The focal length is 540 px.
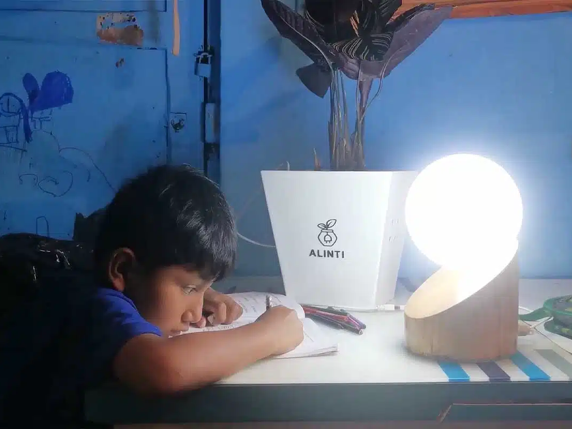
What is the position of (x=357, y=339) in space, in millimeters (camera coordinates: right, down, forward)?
(98, 170, 738)

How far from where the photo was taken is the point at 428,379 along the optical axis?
22.7 inches

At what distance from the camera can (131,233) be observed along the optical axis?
739 millimetres

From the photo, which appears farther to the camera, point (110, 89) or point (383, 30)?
point (110, 89)

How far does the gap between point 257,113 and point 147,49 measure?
278 millimetres

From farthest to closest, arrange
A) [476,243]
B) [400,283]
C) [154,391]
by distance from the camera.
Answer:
[400,283] > [476,243] > [154,391]

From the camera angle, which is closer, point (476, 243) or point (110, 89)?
point (476, 243)

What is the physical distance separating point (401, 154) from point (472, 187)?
0.47 meters

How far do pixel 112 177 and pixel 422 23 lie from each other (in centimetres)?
72

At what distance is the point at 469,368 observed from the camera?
62 cm

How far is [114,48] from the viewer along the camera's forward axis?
1177 millimetres

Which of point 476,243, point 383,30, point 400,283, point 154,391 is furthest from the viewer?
point 400,283

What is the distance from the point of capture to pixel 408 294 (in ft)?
3.32

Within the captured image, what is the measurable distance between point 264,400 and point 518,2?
1.01 meters

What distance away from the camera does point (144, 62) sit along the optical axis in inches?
46.6

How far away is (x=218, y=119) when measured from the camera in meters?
1.20

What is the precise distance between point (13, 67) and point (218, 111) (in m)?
0.46

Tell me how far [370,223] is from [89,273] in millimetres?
453

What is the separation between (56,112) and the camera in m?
1.18

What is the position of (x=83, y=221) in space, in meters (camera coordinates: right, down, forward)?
(-0.43, 0.01, 1.15)

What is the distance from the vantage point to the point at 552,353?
2.22 ft

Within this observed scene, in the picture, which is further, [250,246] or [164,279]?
[250,246]

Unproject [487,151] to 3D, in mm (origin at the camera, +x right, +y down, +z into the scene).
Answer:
(431, -135, 1167)
